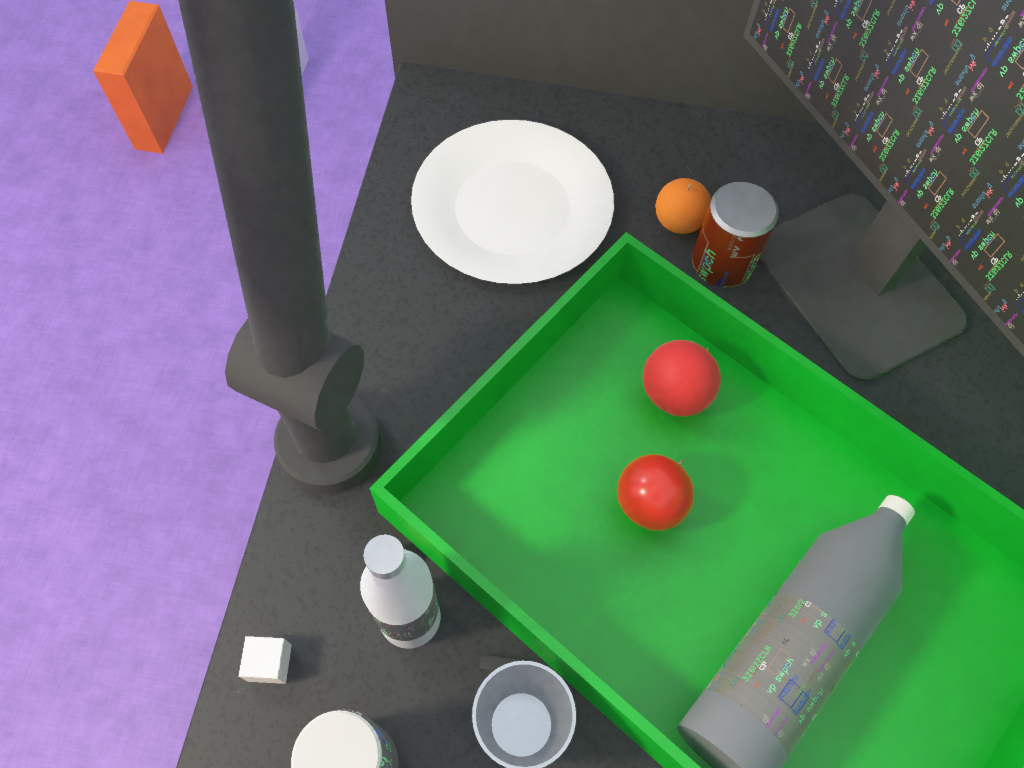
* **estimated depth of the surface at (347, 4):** 87 in
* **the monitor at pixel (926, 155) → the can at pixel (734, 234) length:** 8 in
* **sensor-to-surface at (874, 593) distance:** 32 in
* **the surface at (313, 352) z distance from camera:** 29 in
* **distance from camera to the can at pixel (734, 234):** 38 in
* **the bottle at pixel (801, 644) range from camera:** 31 in
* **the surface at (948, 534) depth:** 36 in
